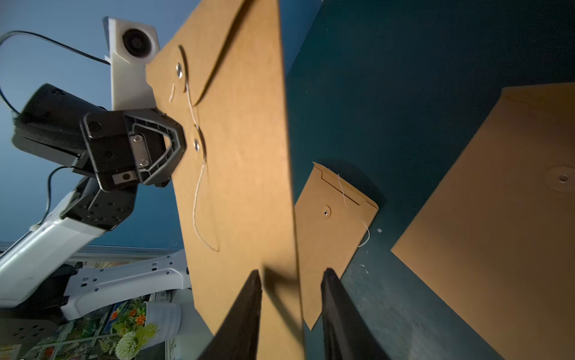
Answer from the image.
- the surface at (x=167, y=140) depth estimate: 18 centimeters
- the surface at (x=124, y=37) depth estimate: 17 centimeters
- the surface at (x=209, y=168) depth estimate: 13 centimeters
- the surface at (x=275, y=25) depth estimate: 6 centimeters
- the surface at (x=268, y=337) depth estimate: 11 centimeters
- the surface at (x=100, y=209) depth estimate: 28 centimeters
